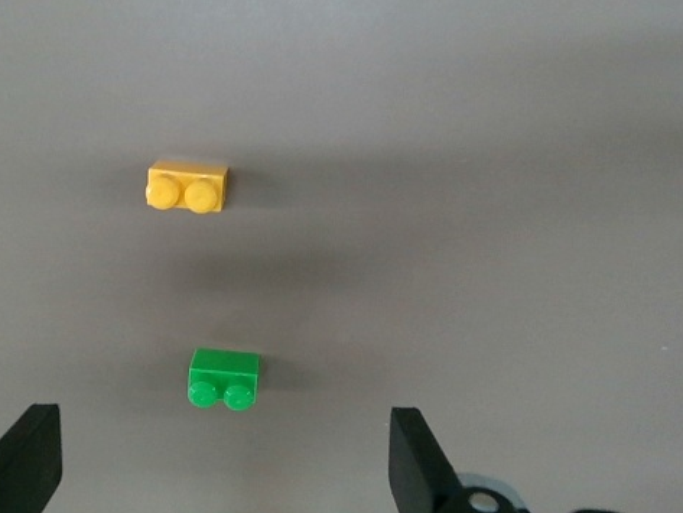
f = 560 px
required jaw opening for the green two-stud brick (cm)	4
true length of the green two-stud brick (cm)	6
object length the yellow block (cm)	6
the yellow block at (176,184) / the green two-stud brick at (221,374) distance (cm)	18
